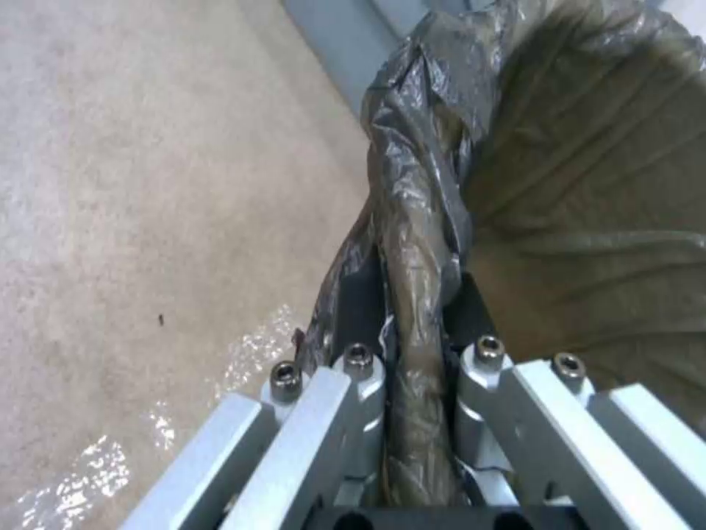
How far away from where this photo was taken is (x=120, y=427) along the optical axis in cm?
37.2

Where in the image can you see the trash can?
(418, 244)

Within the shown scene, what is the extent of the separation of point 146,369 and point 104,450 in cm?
7.1

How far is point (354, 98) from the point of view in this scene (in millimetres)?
737

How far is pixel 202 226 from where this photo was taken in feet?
1.669

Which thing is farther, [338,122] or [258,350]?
[338,122]

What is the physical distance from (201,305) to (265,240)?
0.126 metres

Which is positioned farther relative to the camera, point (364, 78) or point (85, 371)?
point (364, 78)

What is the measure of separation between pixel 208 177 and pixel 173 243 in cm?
10.4

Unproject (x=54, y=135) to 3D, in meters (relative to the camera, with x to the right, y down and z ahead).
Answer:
(-0.390, -0.131, 0.466)

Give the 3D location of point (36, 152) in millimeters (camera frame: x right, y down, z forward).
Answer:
(-397, -110, 447)

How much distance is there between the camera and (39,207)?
423 millimetres

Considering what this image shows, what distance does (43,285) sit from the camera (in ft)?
1.285

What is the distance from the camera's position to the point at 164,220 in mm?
487

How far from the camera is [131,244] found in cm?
45.4

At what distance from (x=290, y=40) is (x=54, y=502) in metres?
0.708

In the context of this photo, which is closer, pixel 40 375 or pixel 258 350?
pixel 40 375

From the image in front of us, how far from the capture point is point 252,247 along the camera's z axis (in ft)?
1.745
